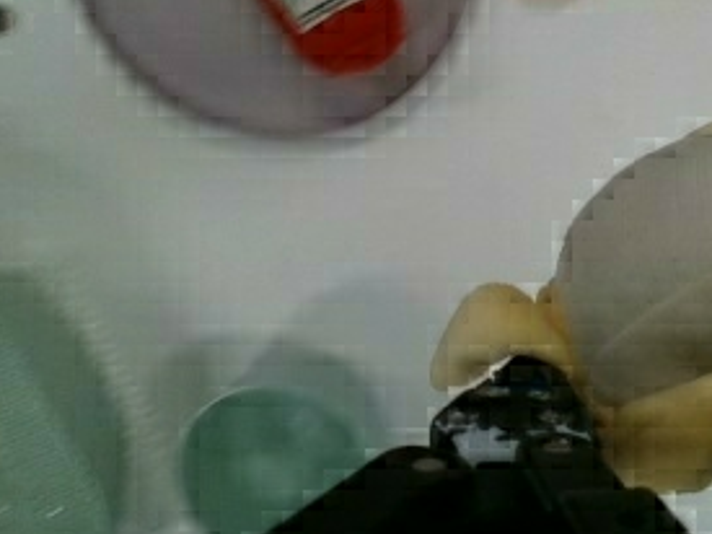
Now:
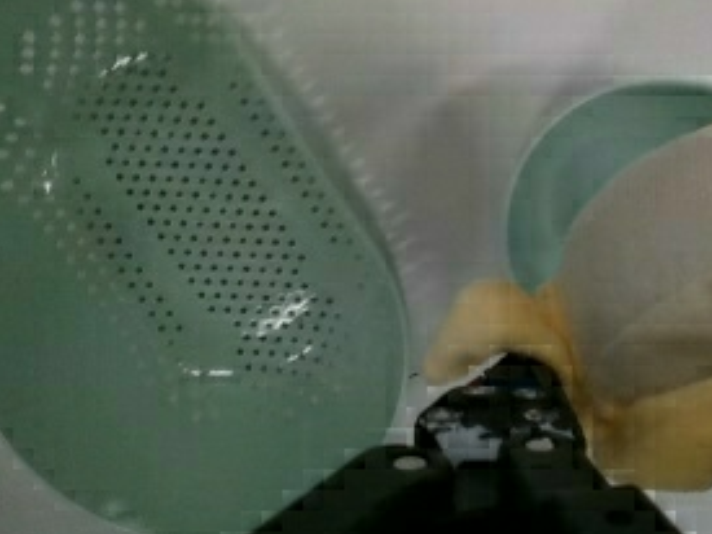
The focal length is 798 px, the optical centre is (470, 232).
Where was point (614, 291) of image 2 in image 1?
moved
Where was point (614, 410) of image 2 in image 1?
moved
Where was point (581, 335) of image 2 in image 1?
moved
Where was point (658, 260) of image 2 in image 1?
moved
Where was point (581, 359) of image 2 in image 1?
moved
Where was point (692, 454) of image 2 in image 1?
moved
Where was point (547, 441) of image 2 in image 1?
on the gripper
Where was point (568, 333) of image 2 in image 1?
moved
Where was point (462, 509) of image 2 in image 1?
on the gripper
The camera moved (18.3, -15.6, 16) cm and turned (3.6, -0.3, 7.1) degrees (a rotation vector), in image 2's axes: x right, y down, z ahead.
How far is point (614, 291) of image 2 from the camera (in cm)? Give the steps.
Same point in image 1: it moved, so can't triangulate
Depth ≈ 13.9 cm
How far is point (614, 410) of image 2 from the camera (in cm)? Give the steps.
Same point in image 1: it moved, so can't triangulate
Depth ≈ 14.3 cm
